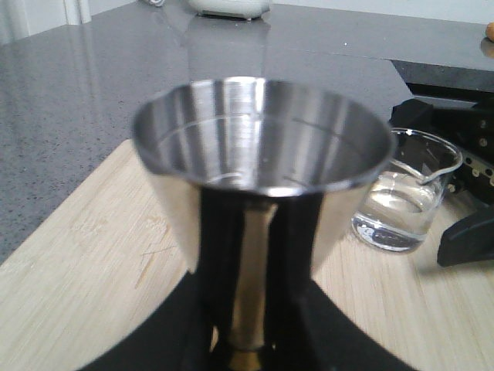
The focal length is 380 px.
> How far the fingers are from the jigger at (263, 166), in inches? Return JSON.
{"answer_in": 1.7}
